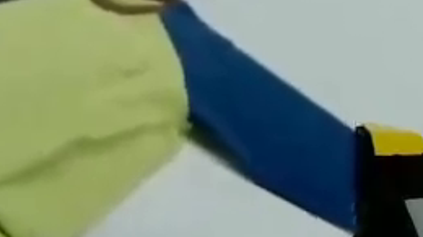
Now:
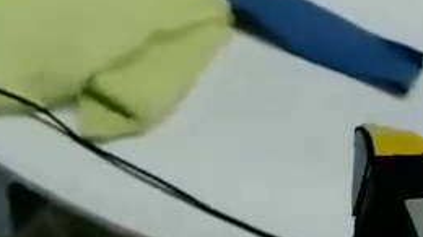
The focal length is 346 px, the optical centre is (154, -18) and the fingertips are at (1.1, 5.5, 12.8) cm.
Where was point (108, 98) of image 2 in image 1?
out of view
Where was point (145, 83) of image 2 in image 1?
[45, 209]
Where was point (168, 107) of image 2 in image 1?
out of view
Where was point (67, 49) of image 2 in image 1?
out of view
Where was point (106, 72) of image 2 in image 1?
[3, 186]
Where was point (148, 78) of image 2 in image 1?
[51, 202]
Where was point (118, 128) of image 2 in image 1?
out of view
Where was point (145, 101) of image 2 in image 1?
[34, 234]
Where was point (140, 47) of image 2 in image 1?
[55, 158]
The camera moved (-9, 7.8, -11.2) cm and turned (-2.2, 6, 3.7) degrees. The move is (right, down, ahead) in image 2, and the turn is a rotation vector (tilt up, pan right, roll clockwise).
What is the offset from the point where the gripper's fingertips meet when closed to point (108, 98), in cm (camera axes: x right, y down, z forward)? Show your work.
Same point in image 1: out of view, so can't triangulate
Depth by eye ≈ 30.7 cm
Right of the camera ≈ -4.3 cm
Down from the camera ≈ 10.8 cm
Offset = (right, down, depth) − fingertips = (-4.3, 10.8, 30.7) − (1.1, 5.5, 12.8) = (-5.4, 5.3, 17.9) cm
Would the fingertips close on that exact spot? no
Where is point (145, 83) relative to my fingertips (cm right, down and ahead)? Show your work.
Same point in image 1: (45, 209)
Lens distortion: too large to triangulate
Depth by eye ≈ 33.0 cm
Right of the camera ≈ -0.9 cm
Down from the camera ≈ 10.0 cm
Offset = (right, down, depth) − fingertips = (-0.9, 10.0, 33.0) − (1.1, 5.5, 12.8) = (-2.0, 4.5, 20.2) cm
Would the fingertips close on that exact spot? no
